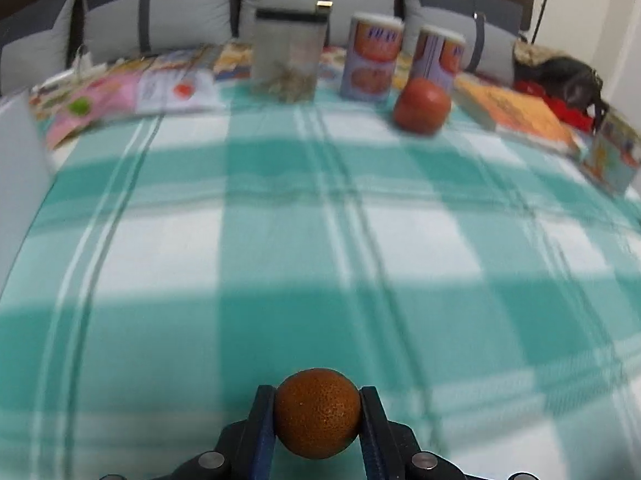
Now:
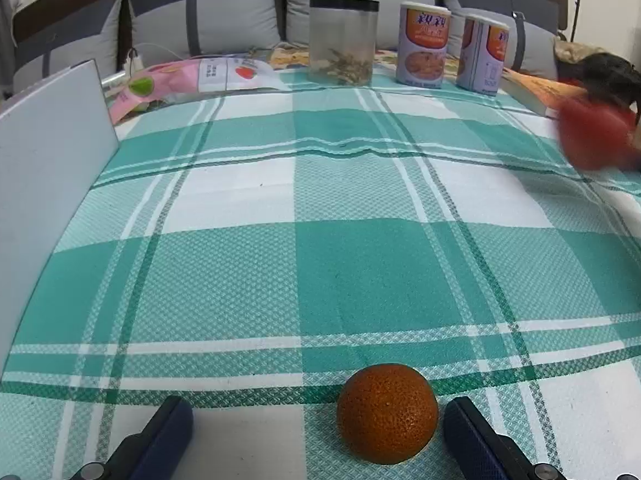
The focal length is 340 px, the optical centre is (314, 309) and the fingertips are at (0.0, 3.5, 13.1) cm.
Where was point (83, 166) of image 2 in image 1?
[17, 214]
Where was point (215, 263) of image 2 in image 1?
[144, 338]
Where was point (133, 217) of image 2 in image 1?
[67, 277]
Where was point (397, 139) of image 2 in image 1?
[330, 174]
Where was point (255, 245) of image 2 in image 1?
[181, 318]
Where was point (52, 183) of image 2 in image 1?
out of view
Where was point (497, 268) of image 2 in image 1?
[416, 332]
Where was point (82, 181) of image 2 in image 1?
[17, 230]
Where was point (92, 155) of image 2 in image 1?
[25, 200]
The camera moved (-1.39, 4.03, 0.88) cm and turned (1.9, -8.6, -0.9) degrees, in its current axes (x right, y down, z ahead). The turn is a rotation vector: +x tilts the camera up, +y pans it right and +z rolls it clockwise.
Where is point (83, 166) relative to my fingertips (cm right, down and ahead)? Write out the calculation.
Same point in image 1: (17, 214)
Lens distortion: too large to triangulate
Depth by eye ~ 20.7 cm
Right of the camera ~ -18.4 cm
Down from the camera ~ -11.4 cm
From the fingertips = (right, down, depth) - fingertips = (-18.4, -11.4, 20.7) - (0.0, 3.5, 13.1) = (-18.4, -14.9, 7.6) cm
Would the fingertips close on that exact spot? no
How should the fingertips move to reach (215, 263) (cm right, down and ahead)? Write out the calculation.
Same point in image 1: (144, 338)
Lens distortion: large, but it has little effect on this depth
Without the rotation = (144, 338) rotated by (-1.9, 8.6, 0.9) degrees = (203, 345)
Parallax in y = 345 - 263 = 82 px
Pixels from centre = 345 - 309 = 36 px
Depth = (focal length * move down - pixels from centre * move ahead) / parallax = (340 * 4.03 - 36 * 0.88) / 82 = (1370.2 - 31.68) / 82 = 1338.52 / 82 = 16.3 cm
Right of the camera ~ -4.9 cm
Down from the camera ~ -2.3 cm
From the fingertips = (right, down, depth) - fingertips = (-4.9, -2.3, 16.3) - (0.0, 3.5, 13.1) = (-4.9, -5.8, 3.2) cm
Would the fingertips close on that exact spot? no
